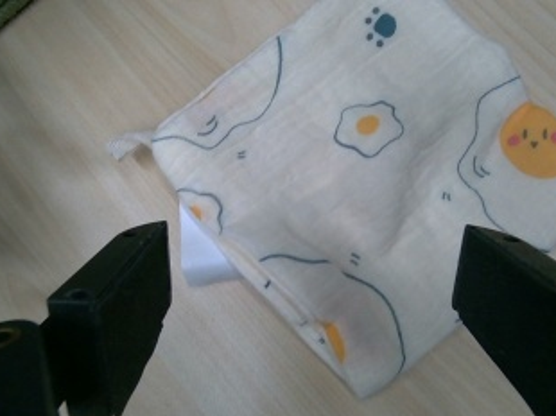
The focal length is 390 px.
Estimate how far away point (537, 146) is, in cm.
16.1
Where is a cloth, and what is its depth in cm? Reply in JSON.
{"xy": [368, 140], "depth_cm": 16.7}
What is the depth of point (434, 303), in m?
0.161
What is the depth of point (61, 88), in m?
0.208
